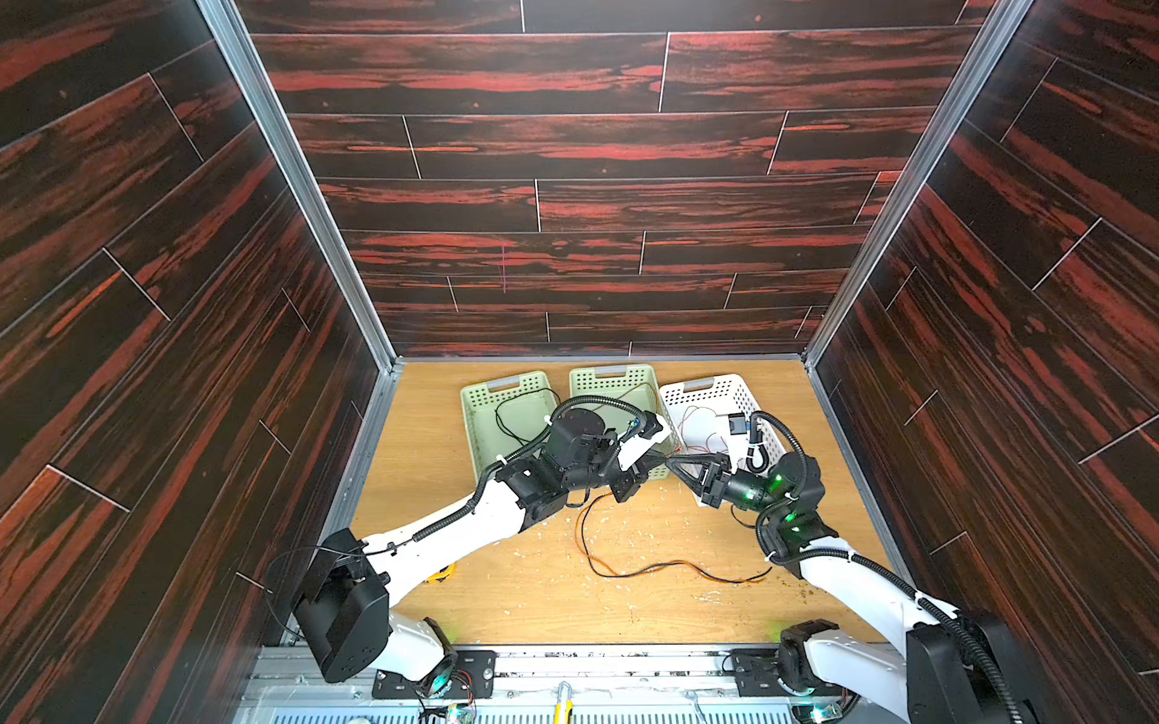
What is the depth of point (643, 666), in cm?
77.7
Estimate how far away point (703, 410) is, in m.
1.068
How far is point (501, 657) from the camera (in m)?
0.786
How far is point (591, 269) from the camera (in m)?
1.016
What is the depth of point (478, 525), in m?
0.506
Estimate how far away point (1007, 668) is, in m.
0.414
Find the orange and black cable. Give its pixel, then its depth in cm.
(761, 575), 85.7 cm
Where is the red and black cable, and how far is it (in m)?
(643, 382), 1.118 m
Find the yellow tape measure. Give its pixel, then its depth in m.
(445, 572), 0.849 m
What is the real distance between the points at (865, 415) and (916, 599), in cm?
66.4
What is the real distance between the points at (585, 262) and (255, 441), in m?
0.730
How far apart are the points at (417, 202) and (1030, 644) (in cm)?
128.3
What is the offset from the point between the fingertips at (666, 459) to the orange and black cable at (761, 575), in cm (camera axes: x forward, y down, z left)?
11.1, 24.0, -20.7
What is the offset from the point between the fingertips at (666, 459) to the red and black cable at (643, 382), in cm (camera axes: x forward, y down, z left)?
37.2, -14.5, -1.7
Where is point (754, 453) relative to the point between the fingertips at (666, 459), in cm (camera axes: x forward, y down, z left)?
-4.6, -1.6, -13.0
